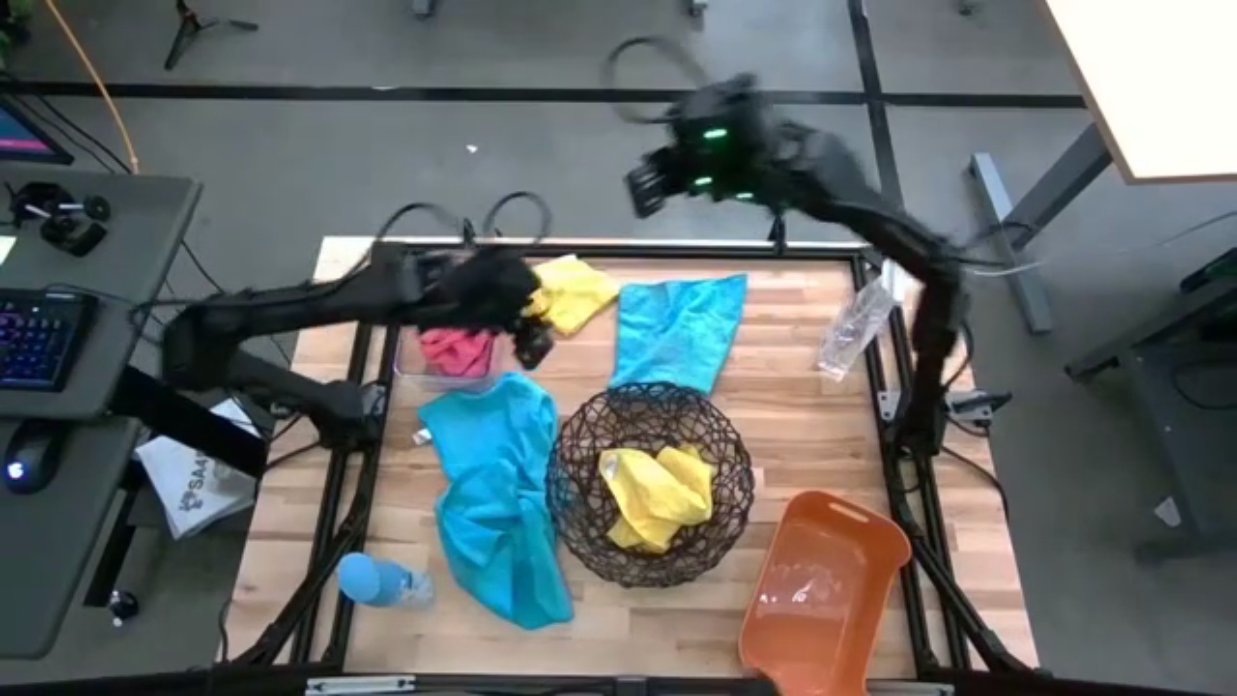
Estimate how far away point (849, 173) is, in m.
0.618
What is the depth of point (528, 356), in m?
0.811
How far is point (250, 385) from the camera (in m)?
0.765
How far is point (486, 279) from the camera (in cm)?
70.2
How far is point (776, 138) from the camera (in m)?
0.621
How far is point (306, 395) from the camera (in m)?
0.847
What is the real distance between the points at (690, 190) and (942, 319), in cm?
31.7
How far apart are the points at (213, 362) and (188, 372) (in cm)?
2.5
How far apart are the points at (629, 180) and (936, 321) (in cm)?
37.6
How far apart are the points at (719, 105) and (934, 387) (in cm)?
49.2
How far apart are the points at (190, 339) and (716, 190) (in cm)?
61.1
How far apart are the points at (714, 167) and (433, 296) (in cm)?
36.1
